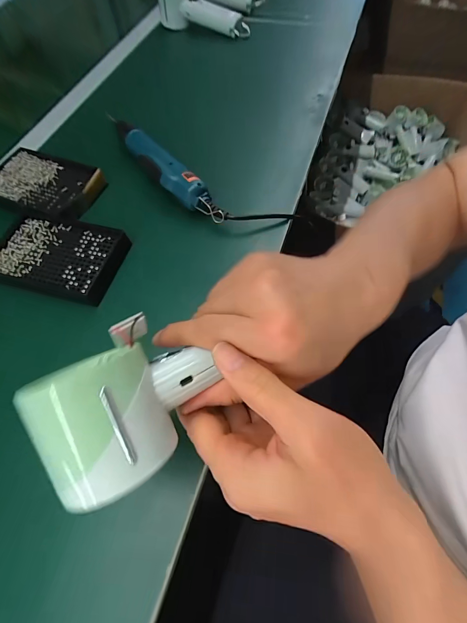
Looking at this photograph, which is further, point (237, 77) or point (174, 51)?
point (237, 77)

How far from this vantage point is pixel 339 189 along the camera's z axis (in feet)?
3.15

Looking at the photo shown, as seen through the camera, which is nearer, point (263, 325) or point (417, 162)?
point (263, 325)

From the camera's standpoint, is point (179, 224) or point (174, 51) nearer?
point (179, 224)

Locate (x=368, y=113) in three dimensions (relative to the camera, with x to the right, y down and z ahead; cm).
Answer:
(50.6, -74.0, 112.3)

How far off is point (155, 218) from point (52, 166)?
17.3 centimetres

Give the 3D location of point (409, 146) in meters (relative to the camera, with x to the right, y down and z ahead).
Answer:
(0.615, -0.575, 1.049)

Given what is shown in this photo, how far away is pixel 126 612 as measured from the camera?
38.1cm

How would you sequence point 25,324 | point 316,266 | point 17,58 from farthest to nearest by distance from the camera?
point 17,58 → point 25,324 → point 316,266

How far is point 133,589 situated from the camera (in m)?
0.40

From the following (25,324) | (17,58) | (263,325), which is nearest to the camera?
(263,325)

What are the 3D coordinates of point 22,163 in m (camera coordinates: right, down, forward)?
(-0.286, -0.200, 0.407)

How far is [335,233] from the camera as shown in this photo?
2.577 feet

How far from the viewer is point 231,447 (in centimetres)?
16.6

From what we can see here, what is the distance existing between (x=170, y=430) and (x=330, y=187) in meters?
0.99

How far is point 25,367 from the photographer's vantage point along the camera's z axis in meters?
0.35

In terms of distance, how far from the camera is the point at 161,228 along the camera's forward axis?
35.8cm

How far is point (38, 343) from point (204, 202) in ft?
0.84

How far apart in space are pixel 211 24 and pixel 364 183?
67.6 cm

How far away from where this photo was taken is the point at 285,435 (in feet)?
0.49

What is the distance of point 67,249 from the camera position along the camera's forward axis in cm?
34.0

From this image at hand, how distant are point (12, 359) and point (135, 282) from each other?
6.69 inches

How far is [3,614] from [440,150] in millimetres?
1465
